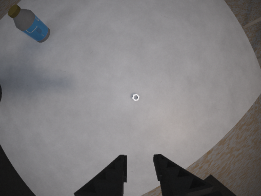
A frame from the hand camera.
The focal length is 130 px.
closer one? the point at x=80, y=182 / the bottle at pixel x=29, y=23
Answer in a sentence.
The point at x=80, y=182 and the bottle at pixel x=29, y=23 differ in depth, and the closer of them is the bottle at pixel x=29, y=23.
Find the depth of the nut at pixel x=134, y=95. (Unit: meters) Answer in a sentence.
From the viewpoint of this photo, the nut at pixel x=134, y=95 is 0.336 m away.
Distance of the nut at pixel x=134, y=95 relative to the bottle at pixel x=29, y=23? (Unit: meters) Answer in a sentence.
The bottle at pixel x=29, y=23 and the nut at pixel x=134, y=95 sit about 0.320 m from each other.
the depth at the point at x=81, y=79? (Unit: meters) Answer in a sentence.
The point at x=81, y=79 has a depth from the camera of 0.332 m.
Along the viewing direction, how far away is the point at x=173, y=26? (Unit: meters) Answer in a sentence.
The distance between the camera and the point at x=173, y=26 comes out to 0.350 m.
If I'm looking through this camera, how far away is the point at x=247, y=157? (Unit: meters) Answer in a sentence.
The z-distance from the camera to the point at x=247, y=157 is 1.274 m.
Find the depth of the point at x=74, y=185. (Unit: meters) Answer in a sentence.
The point at x=74, y=185 lies at roughly 0.335 m from the camera.
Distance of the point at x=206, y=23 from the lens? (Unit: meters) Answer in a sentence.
The point at x=206, y=23 is at a depth of 0.360 m.
